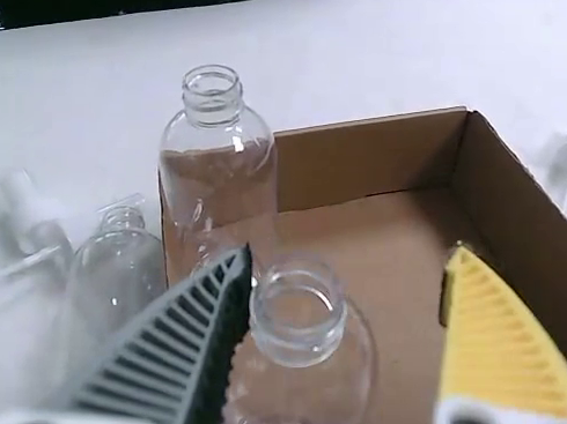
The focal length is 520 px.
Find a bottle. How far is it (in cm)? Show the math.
Pixel: (216, 153)
Endpoints: (161, 173), (275, 168)
Size in pixels = √((275 − 161)² + (173 − 168)²) = 114 px
Physical size ≈ 4.4 cm
Depth = focal length × physical size / size in pixels = 520 × 4.4 / 114 = 20.1 cm
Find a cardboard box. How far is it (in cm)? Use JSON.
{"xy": [381, 194], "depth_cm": 29.4}
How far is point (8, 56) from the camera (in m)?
0.397
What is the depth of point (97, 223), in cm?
26.9
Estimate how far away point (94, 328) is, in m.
0.233
